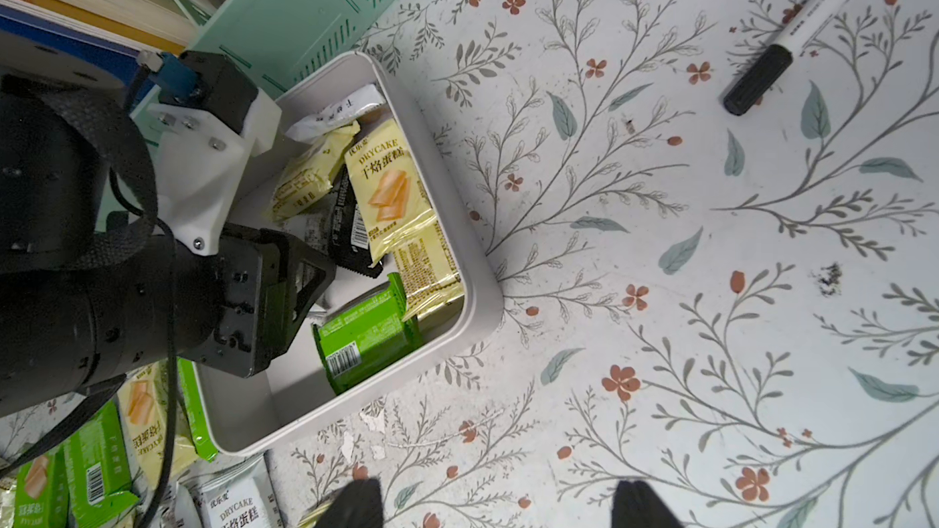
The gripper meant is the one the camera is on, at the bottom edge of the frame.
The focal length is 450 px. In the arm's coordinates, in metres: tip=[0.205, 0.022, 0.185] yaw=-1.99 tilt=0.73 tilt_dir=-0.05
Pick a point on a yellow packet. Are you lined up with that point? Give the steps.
Yellow packet: at (393, 203)
Where the gripper would land, going straight down: (597, 404)
Error right in the picture ≈ -0.112 m
Error up in the picture ≈ 0.108 m
Picture right, in the arm's axes = (cos(yaw), sin(yaw)) = (cos(-1.99), sin(-1.99)) = (-0.407, -0.913)
Picture up, in the arm's axes = (-sin(yaw), cos(yaw)) = (0.913, -0.407)
Move = error right · picture right + error up · picture up = -0.112 · (-0.407, -0.913) + 0.108 · (0.913, -0.407) = (0.144, 0.058) m
Goal = tip + move = (0.205, 0.022) + (0.144, 0.058) = (0.349, 0.080) m
Length of the move = √(0.144² + 0.058²) = 0.155 m
Lined up (within 0.02 m)? 0.155 ≥ 0.02, so no
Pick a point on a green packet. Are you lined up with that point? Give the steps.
Green packet: at (99, 476)
Where the gripper would land, going straight down: (597, 404)
Error right in the picture ≈ -0.380 m
Error up in the picture ≈ -0.065 m
Picture right, in the arm's axes = (cos(yaw), sin(yaw)) = (cos(-1.99), sin(-1.99)) = (-0.407, -0.913)
Picture up, in the arm's axes = (-sin(yaw), cos(yaw)) = (0.913, -0.407)
Move = error right · picture right + error up · picture up = -0.380 · (-0.407, -0.913) + (-0.065) · (0.913, -0.407) = (0.095, 0.373) m
Goal = tip + move = (0.205, 0.022) + (0.095, 0.373) = (0.300, 0.395) m
Length of the move = √(0.095² + 0.373²) = 0.385 m
Lined up (within 0.02 m)? 0.385 ≥ 0.02, so no
